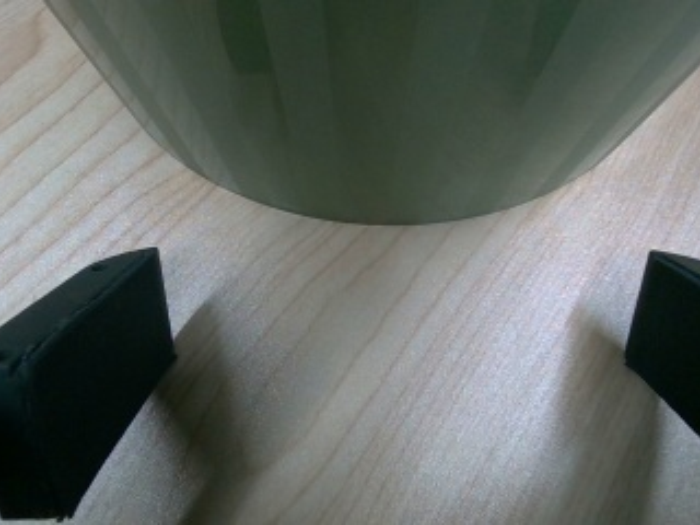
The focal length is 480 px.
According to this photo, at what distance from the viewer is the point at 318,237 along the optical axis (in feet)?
0.355

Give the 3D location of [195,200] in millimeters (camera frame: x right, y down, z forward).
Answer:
(-36, -15, 113)

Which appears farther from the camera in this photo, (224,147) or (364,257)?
(364,257)

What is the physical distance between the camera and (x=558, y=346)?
97 millimetres

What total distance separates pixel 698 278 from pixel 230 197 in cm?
9.3

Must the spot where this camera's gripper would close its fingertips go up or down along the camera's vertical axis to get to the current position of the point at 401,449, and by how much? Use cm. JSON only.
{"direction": "down", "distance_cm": 2.8}

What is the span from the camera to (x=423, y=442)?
0.295 feet

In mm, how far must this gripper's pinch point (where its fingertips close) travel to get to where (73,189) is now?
82

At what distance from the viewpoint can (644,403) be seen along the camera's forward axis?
9.2 cm

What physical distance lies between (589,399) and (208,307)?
80 millimetres

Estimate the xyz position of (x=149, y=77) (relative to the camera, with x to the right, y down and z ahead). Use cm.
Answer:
(-3.1, -2.8, 7.3)

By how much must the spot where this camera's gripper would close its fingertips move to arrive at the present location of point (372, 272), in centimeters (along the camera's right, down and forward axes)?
(-0.7, -0.5, -0.9)

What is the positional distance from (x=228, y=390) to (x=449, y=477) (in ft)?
0.149

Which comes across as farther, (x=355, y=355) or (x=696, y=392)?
(x=355, y=355)

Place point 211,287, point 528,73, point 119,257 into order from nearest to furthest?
point 528,73 → point 119,257 → point 211,287

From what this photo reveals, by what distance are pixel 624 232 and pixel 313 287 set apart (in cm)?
7.2

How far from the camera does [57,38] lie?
0.443 ft

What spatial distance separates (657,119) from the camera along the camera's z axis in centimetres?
12.1

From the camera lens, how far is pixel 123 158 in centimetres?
11.8

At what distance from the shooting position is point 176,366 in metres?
0.097

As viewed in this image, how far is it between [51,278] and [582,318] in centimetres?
11.5

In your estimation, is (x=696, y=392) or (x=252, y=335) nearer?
(x=696, y=392)

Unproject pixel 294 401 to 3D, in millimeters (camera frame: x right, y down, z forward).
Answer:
(-11, 27, 93)

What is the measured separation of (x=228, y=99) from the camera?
0.070 m

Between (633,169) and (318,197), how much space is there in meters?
0.080

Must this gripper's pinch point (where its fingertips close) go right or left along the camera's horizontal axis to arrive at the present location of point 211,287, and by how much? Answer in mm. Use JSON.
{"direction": "left", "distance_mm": 42}

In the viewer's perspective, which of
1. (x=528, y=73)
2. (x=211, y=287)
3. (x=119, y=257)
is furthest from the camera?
(x=211, y=287)
